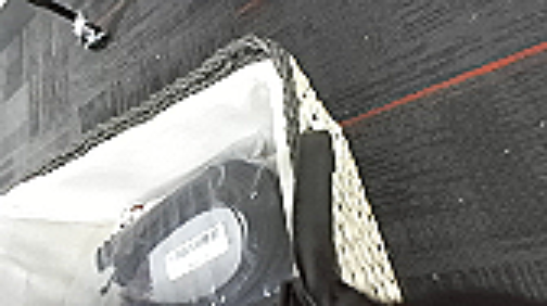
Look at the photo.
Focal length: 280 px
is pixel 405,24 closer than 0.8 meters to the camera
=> yes
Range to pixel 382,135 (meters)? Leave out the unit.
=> 0.448
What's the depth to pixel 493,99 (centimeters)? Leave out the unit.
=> 38.1
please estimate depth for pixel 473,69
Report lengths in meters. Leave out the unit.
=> 0.396
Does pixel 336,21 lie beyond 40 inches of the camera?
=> no
